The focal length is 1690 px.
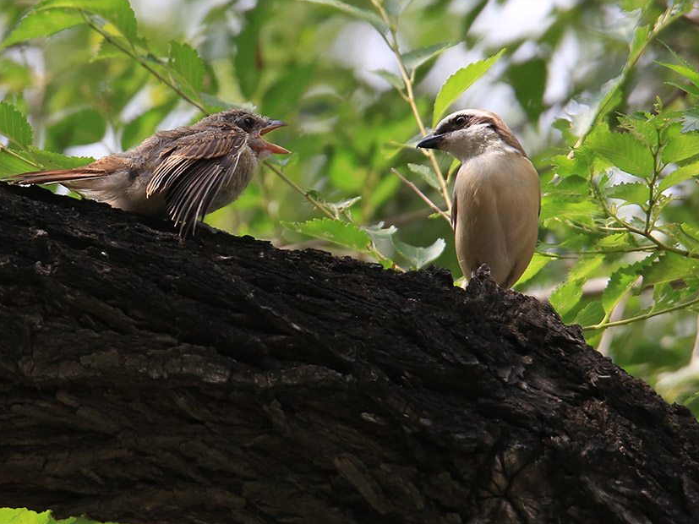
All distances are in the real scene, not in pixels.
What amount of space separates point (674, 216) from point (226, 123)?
611cm

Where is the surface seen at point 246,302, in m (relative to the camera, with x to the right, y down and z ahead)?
(-0.36, 0.14, 5.92)

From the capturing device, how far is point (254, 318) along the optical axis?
5.92m

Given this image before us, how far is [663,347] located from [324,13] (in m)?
5.19

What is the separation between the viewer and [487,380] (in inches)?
238

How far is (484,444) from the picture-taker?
18.8 feet

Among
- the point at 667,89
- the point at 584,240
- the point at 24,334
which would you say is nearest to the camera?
the point at 24,334

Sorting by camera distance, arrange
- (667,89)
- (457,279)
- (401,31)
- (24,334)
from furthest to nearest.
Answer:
(401,31) > (667,89) > (457,279) > (24,334)

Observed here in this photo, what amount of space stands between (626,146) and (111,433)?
2.49 m

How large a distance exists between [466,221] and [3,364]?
4.55 m

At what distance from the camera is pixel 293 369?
5.71 metres

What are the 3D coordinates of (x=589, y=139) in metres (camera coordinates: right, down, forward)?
(0.97, -0.49, 6.83)

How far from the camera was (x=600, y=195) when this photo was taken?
7339 millimetres

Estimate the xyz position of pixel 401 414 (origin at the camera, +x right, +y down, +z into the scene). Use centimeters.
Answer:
(18, 52, 577)

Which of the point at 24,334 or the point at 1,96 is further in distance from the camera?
the point at 1,96

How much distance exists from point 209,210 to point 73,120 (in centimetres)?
310

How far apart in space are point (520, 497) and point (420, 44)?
47.5 feet

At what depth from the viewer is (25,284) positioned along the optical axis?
220 inches

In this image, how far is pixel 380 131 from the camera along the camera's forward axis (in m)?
12.1

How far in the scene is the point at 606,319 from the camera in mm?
8342

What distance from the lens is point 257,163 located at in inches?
344

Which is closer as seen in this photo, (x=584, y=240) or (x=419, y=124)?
(x=584, y=240)

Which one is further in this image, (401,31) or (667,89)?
(401,31)
